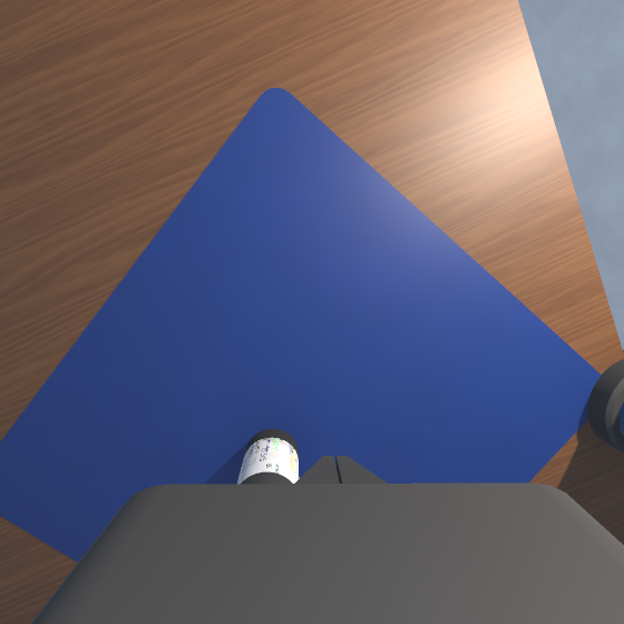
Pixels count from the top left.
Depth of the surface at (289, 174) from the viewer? The depth is 25.4 centimetres.
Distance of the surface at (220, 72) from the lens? Roughly 24.2 centimetres.
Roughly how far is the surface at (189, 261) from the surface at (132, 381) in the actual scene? roughly 11.3 centimetres
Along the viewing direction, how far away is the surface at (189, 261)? Its depth is about 25.9 centimetres.
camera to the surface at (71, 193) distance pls Estimated at 24.8 centimetres.
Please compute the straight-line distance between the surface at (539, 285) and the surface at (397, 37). About 23.0 centimetres.
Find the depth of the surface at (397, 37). Close to 24.4 centimetres.
